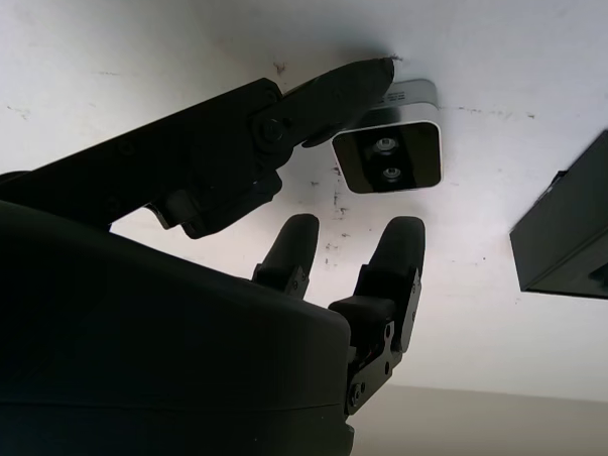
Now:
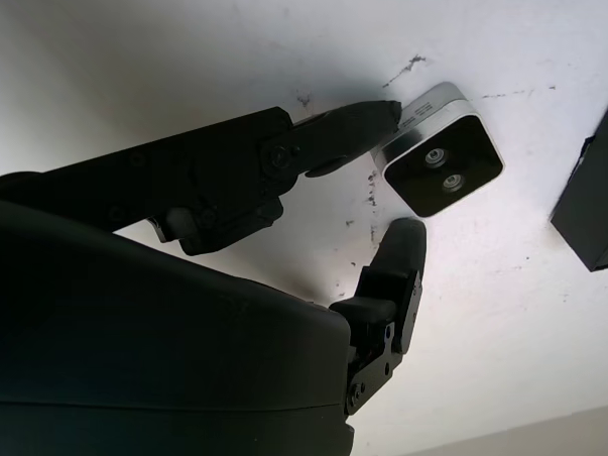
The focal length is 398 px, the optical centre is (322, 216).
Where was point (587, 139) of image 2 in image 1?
[559, 172]
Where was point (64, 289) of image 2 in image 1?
on the gripper
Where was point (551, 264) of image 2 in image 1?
[505, 270]
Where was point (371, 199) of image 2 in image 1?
[337, 168]
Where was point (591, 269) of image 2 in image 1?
[522, 289]
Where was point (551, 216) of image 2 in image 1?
[511, 230]
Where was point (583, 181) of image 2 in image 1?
[544, 209]
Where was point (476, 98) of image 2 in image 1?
[449, 107]
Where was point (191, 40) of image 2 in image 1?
out of view
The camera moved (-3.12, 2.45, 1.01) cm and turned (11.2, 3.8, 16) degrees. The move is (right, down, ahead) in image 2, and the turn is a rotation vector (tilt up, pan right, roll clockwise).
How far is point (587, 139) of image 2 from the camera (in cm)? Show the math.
In image 1: (559, 172)
Lens distortion: small
With the camera's turn undone = (559, 172) rotated by (-11.2, -3.8, -16) degrees = (512, 192)
Disparity in x = 512 - 587 = -75 px
Pixels from centre = 512 - 322 = 190 px
Depth = (focal length × move right - pixels from centre × move ahead) / disparity = (398 × (-3.12) - 190 × 1.01) / (-75) = (-1241.76 - 191.9) / (-75) = -1433.66 / (-75) = 19.1 cm
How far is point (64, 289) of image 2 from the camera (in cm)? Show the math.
In image 1: it moves with the camera, so can't triangulate
Estimated depth ≈ 4.8 cm
